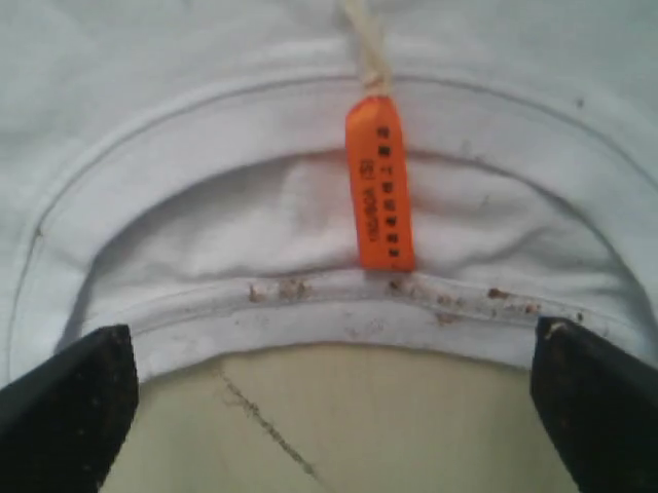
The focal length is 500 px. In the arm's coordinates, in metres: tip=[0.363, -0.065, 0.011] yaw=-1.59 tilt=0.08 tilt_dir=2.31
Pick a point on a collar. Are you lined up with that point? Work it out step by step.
Collar: at (308, 298)
Where the gripper would land: (338, 301)
Gap right in the image ≈ -0.008 m
Gap up in the image ≈ 0.001 m
Image right, in the arm's axes = (cos(yaw), sin(yaw)) = (cos(-1.59), sin(-1.59)) = (-0.019, -1.000)
Image up, in the arm's axes = (-sin(yaw), cos(yaw)) = (1.000, -0.019)
Move = gap right · image right + gap up · image up = -0.008 · (-0.019, -1.000) + 0.001 · (1.000, -0.019) = (0.001, 0.008) m
Target = tip + move = (0.363, -0.065) + (0.001, 0.008) = (0.364, -0.057) m
Length of the move = √(0.001² + 0.008²) = 0.008 m
Lined up (within 0.02 m)? 0.008 < 0.02, so yes
